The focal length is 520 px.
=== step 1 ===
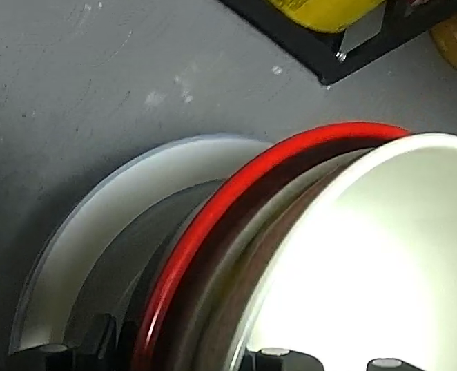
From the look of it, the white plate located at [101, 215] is 19 cm from the camera.
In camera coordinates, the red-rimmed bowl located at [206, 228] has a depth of 13 cm.
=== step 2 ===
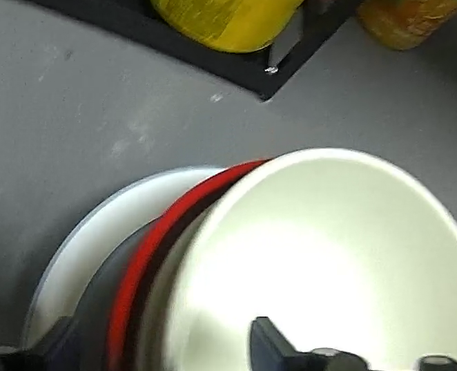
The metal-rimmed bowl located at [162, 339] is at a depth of 13 cm.
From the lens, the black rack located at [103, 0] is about 29 cm away.
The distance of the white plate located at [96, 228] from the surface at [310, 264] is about 9 cm.
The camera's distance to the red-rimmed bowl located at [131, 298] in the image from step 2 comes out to 15 cm.
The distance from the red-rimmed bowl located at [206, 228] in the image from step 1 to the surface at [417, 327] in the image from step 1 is 12 cm.
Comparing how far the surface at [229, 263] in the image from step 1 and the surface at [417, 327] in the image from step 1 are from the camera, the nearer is the surface at [229, 263] in the image from step 1.
